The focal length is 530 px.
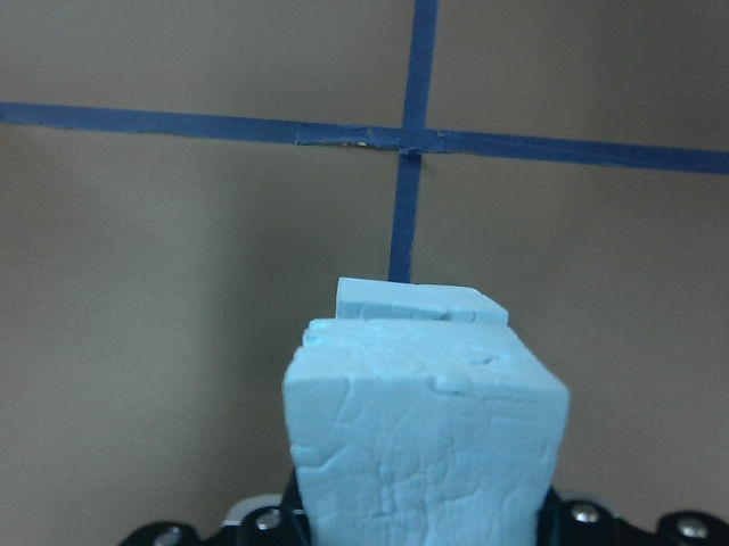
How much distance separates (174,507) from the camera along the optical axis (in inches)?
9.86

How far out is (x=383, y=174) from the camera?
0.233 meters

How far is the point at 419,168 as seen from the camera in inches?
9.15

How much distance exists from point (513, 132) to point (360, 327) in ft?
0.424

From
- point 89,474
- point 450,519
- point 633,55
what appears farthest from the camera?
point 89,474

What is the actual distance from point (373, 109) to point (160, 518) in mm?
214

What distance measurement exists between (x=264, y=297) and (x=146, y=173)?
0.075 meters

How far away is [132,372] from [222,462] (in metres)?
0.059

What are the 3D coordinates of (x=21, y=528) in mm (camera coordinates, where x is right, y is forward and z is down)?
(-166, 251, 122)

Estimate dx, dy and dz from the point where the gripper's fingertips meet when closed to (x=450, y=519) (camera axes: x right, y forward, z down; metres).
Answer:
(0.005, -0.048, -0.005)

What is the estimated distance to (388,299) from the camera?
19.4cm

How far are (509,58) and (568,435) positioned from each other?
0.173 metres

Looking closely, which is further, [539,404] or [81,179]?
[81,179]

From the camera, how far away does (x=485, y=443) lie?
0.380 feet

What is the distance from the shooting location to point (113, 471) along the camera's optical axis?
0.814 feet

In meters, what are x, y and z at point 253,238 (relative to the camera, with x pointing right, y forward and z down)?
(-0.051, 0.236, -0.016)

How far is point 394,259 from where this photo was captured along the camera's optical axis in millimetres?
237

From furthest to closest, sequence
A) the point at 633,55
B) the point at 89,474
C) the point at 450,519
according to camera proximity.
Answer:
the point at 89,474 > the point at 633,55 > the point at 450,519

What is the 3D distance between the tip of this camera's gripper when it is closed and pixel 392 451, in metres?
0.049

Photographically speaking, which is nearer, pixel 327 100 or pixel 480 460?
pixel 480 460

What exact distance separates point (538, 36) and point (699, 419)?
0.190 m

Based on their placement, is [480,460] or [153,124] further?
[153,124]

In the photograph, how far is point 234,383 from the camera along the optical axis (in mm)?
244

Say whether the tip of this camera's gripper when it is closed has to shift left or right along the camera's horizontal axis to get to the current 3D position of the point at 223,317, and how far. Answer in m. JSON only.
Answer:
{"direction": "left", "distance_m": 0.078}

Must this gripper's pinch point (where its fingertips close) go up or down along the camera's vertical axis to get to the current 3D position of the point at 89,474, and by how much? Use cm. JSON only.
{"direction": "down", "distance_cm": 3.7}

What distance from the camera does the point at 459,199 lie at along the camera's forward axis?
0.234m

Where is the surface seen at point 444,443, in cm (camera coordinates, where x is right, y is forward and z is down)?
(1.7, 11.6, 3.7)
